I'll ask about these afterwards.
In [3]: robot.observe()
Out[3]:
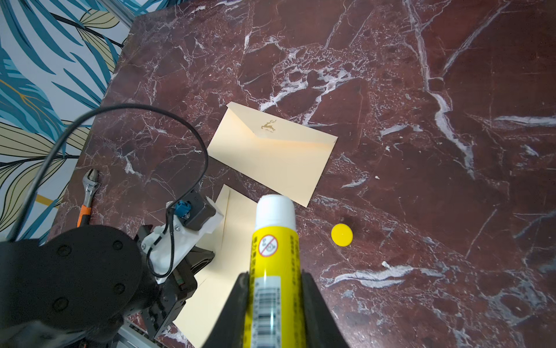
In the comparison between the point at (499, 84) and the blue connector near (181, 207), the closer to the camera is the blue connector near (181, 207).
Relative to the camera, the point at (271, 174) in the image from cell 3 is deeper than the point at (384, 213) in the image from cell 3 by 0.069 m.
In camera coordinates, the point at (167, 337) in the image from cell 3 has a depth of 0.314 m.
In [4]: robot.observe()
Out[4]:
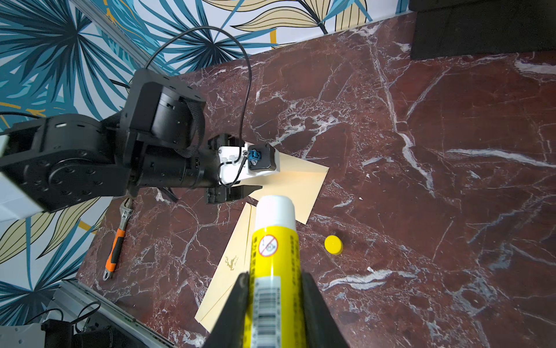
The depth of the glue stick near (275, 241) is 0.093 m.
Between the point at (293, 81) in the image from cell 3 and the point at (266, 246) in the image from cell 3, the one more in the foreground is the point at (266, 246) in the image from cell 3.
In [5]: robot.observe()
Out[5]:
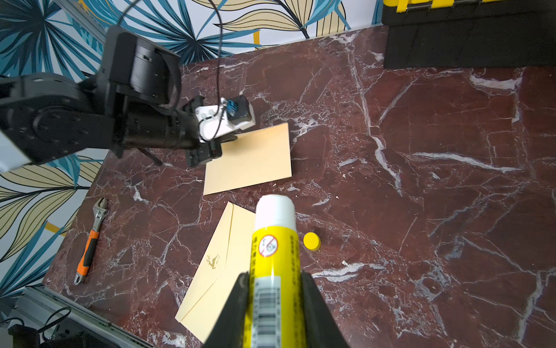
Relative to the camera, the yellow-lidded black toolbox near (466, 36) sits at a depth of 0.313 m.
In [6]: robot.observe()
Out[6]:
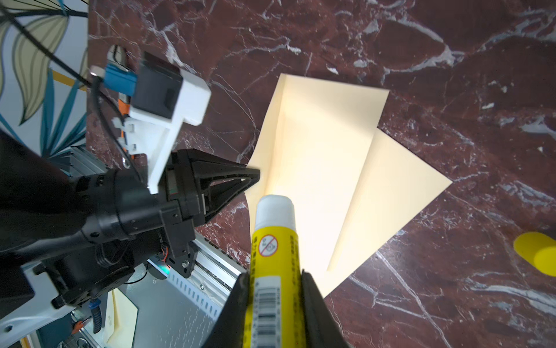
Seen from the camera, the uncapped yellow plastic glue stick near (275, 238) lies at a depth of 0.095 m.
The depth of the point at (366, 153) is 0.220 m.
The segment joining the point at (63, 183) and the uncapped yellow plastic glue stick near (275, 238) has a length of 0.149 m.
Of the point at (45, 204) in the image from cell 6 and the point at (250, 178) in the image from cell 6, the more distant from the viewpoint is the point at (250, 178) in the image from cell 6.
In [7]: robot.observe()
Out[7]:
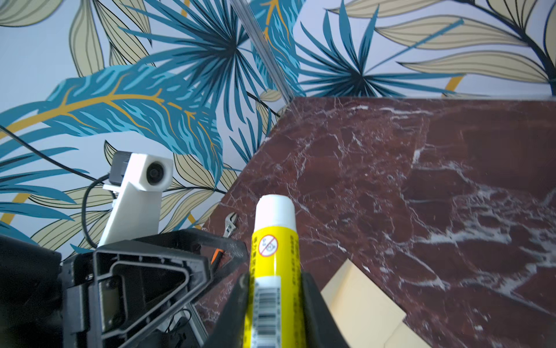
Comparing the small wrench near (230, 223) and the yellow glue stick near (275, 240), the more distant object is the small wrench.
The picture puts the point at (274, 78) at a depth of 0.762 m.
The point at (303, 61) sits 0.645 m from the camera.
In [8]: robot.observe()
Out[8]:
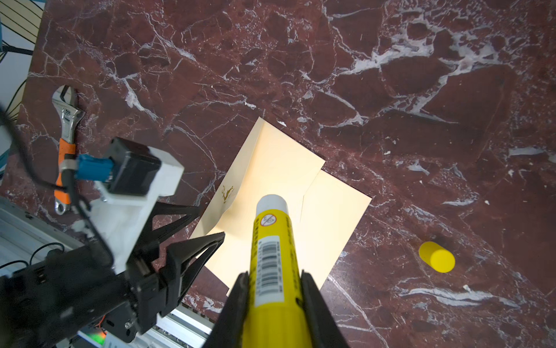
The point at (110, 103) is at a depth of 0.324 m.
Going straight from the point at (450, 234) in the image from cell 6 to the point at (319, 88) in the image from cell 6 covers 0.203 m.
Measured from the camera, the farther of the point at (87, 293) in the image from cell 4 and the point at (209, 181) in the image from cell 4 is the point at (87, 293) in the image from cell 4.
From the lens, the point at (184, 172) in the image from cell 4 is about 0.259 m away.
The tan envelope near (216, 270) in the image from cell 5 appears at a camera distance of 0.374 m.
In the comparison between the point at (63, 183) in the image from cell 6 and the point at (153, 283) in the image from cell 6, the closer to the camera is the point at (63, 183) in the image from cell 6.
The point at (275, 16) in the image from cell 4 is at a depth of 0.535 m.
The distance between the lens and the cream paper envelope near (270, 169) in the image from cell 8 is 0.279 m.
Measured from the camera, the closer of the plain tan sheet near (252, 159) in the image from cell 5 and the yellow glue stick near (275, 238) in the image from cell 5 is the yellow glue stick.
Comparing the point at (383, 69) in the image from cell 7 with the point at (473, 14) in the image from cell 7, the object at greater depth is the point at (383, 69) in the image from cell 7.
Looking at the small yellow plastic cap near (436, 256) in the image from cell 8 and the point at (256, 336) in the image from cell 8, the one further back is the small yellow plastic cap near (436, 256) in the image from cell 8.
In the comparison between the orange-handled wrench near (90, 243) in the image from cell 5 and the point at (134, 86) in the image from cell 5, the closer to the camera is the point at (134, 86) in the image from cell 5.
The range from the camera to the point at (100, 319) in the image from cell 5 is 0.418 m.
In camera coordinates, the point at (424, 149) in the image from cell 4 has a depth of 0.320 m.
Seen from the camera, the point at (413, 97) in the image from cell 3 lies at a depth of 0.271 m.
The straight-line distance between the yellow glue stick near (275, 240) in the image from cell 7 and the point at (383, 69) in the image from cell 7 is 0.582 m.
